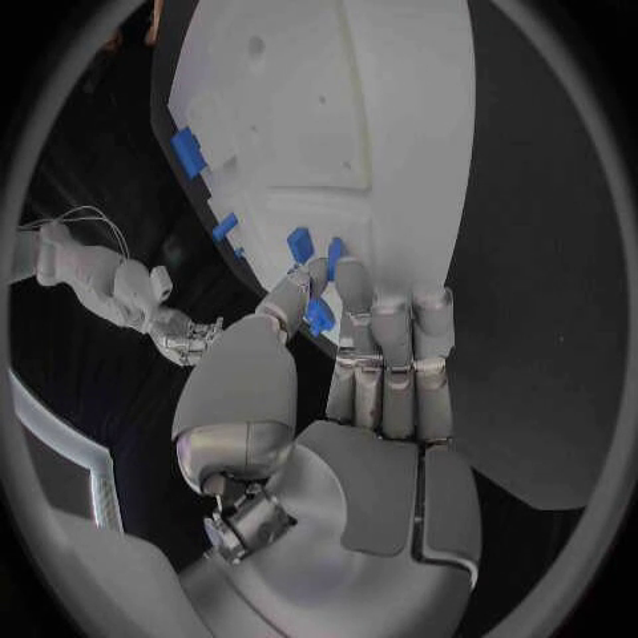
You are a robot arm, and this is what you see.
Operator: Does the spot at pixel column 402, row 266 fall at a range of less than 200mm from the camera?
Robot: yep
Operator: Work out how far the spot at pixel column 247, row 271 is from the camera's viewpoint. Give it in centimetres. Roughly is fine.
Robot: 50cm
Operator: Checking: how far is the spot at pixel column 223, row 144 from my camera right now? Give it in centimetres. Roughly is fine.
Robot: 13cm
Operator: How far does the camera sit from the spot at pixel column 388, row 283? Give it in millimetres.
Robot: 132mm
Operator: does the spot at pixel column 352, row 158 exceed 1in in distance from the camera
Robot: yep
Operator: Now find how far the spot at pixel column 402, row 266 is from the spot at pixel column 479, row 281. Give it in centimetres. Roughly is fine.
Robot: 5cm
